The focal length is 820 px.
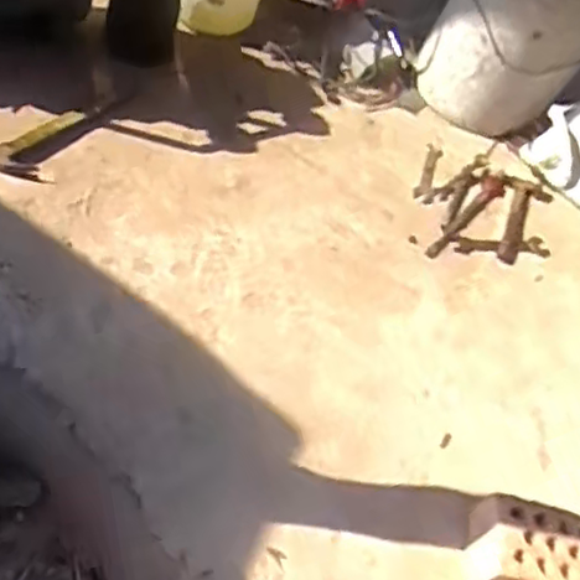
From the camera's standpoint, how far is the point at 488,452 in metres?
1.24

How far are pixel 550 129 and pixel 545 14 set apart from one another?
0.24 m

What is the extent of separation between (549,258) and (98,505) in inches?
34.87

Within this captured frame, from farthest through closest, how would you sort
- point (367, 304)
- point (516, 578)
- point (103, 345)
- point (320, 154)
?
point (320, 154) > point (367, 304) > point (103, 345) > point (516, 578)

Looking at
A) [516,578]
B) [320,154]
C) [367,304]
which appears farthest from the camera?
[320,154]

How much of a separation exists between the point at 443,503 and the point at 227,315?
1.318 ft

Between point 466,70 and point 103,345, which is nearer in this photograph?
point 103,345

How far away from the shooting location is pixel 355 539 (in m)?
1.11

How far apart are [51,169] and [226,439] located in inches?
21.33

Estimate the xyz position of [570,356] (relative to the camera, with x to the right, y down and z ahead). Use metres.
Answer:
(0.438, 0.103, 1.396)

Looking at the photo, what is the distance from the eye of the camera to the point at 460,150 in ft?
5.20

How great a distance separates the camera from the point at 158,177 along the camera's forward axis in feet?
4.47

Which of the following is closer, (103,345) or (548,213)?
(103,345)

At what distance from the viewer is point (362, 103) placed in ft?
5.28

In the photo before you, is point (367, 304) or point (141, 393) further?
point (367, 304)

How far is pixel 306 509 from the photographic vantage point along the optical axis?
115.7 cm

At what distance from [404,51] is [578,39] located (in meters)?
0.31

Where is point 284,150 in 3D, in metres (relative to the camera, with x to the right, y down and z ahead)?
(-0.013, -0.251, 1.478)

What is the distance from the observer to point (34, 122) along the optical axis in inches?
53.15

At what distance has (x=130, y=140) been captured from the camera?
1400 millimetres

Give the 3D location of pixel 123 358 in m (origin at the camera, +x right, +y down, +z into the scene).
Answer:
(-0.246, 0.101, 1.187)

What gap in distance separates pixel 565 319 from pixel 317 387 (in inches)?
18.62

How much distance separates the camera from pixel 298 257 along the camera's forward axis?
135.6 centimetres
